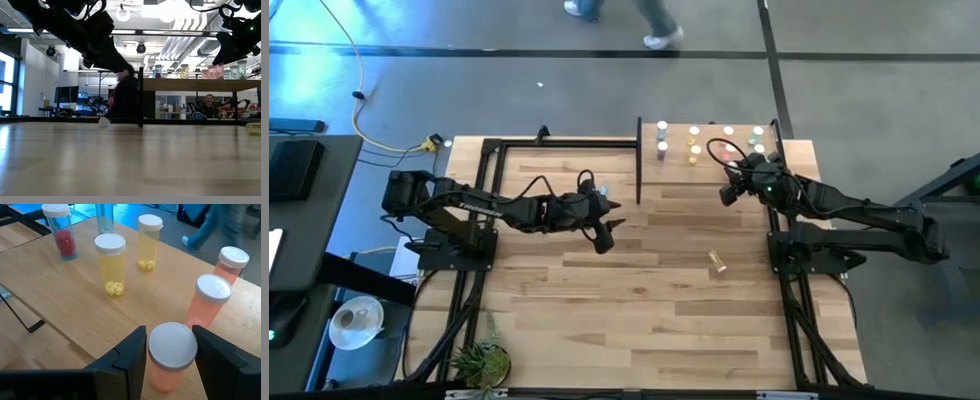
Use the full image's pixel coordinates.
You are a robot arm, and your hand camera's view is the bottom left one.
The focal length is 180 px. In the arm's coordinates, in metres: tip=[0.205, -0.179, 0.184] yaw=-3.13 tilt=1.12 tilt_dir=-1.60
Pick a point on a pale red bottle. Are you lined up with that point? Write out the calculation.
Pale red bottle: pixel (169, 362)
Going straight down, the gripper lands at: (172, 332)
Gap right in the picture ~ -0.004 m
Gap up in the picture ~ -0.024 m
Picture right, in the arm's axes = (cos(yaw), sin(yaw)) = (cos(-3.13), sin(-3.13)) = (-1.000, -0.012)
Picture up, in the arm's axes = (-sin(yaw), cos(yaw)) = (0.012, -1.000)
Move = gap right * picture right + gap up * picture up = -0.004 * (-1.000, -0.012) + (-0.024) * (0.012, -1.000) = (0.004, 0.024) m
Goal = tip + move = (0.205, -0.179) + (0.004, 0.024) = (0.209, -0.155) m
Length of the move = sqrt(0.004**2 + 0.024**2) = 0.024 m
Lined up (within 0.02 m)? 0.024 >= 0.02, so no
